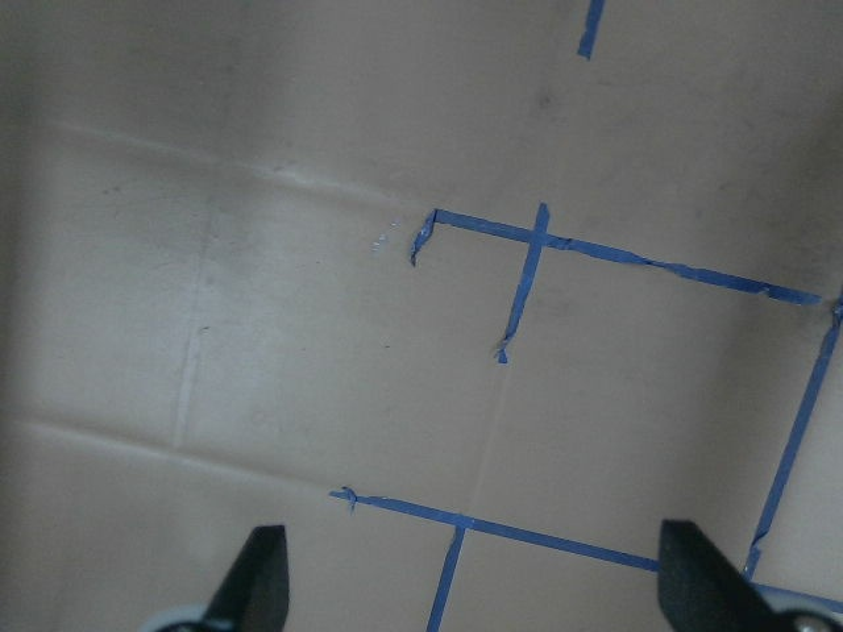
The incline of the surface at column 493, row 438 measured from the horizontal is 0°.
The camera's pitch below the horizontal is 80°.
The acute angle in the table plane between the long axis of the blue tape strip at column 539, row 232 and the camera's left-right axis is 75°.
